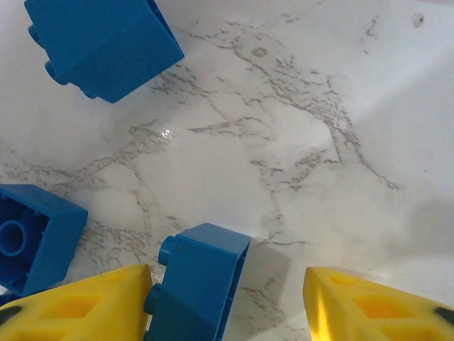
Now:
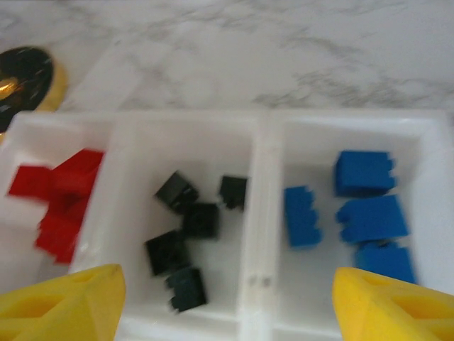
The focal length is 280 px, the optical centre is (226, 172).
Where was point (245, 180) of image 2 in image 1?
out of view
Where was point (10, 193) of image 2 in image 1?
out of view
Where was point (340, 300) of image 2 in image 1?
on the gripper
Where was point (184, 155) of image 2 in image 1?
out of view
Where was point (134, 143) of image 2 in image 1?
out of view
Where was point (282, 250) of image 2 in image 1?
out of view
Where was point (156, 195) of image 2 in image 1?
out of view
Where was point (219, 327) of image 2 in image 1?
out of view
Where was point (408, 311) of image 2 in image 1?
on the gripper
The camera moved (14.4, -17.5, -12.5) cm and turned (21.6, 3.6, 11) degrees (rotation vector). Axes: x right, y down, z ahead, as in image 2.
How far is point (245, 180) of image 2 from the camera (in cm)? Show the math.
In image 1: out of view, so can't triangulate
Depth by eye ≈ 24.2 cm
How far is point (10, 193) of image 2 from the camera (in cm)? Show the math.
In image 1: out of view, so can't triangulate
Depth by eye ≈ 25.0 cm
